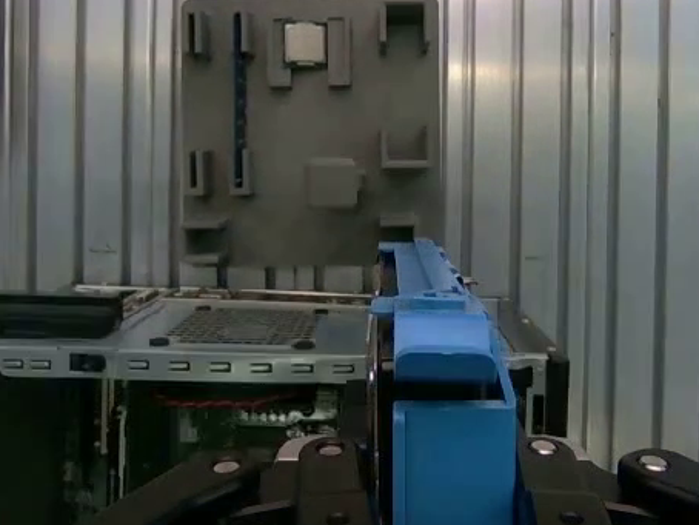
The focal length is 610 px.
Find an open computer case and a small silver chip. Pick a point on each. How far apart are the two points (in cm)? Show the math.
Open computer case: at (204, 327), depth ~ 37.2 cm
Small silver chip: at (305, 42), depth ~ 48.4 cm
Offset in the image plane ~ 20.3 cm
Depth offset = 48.4 - 37.2 = 11.2 cm
Total distance = sqrt(offset in the image plane**2 + depth offset**2) = sqrt(20.3**2 + 11.2**2) = 23.2 cm
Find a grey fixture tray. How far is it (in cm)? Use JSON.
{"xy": [314, 136], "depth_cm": 49.3}
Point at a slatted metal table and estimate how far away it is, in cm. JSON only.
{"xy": [636, 105], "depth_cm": 49.9}
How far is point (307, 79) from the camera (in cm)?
49.2
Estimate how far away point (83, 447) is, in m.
0.482
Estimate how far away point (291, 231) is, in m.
0.494
